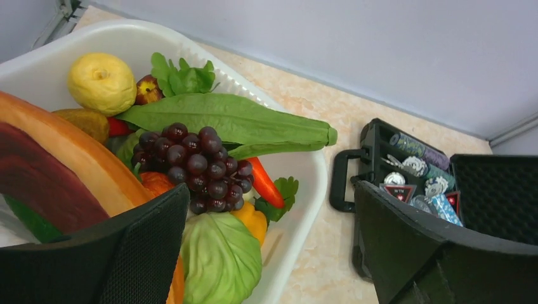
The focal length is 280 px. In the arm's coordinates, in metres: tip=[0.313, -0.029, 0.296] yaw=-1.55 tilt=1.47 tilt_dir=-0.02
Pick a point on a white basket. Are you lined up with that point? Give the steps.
White basket: pixel (127, 38)
Going straight down, the gripper lands at: (219, 247)
Offset right in the image ≈ -0.143 m
Offset up in the image ≈ 0.240 m
Image right, in the arm's axes = (cos(yaw), sin(yaw)) = (cos(-1.55), sin(-1.55)) = (0.021, -1.000)
Image up, in the arm's axes = (-sin(yaw), cos(yaw)) = (1.000, 0.021)
Move = offset right * image right + offset up * image up = -0.143 * (0.021, -1.000) + 0.240 * (1.000, 0.021) = (0.237, 0.148) m
Target = tip + move = (0.313, -0.029) + (0.237, 0.148) = (0.550, 0.119) m
Length of the move = sqrt(0.237^2 + 0.148^2) = 0.279 m
Lined up (within 0.02 m)? 0.279 >= 0.02, so no
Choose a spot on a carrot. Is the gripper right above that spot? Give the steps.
Carrot: pixel (264, 186)
Going straight down, the gripper lands at: (219, 247)
Offset right in the image ≈ 0.065 m
Offset up in the image ≈ 0.104 m
Image right, in the arm's axes = (cos(yaw), sin(yaw)) = (cos(-1.55), sin(-1.55)) = (0.021, -1.000)
Image up, in the arm's axes = (-sin(yaw), cos(yaw)) = (1.000, 0.021)
Move = offset right * image right + offset up * image up = 0.065 * (0.021, -1.000) + 0.104 * (1.000, 0.021) = (0.105, -0.063) m
Target = tip + move = (0.313, -0.029) + (0.105, -0.063) = (0.418, -0.092) m
Length of the move = sqrt(0.105^2 + (-0.063)^2) = 0.122 m
Lined up (within 0.02 m)? 0.122 >= 0.02, so no
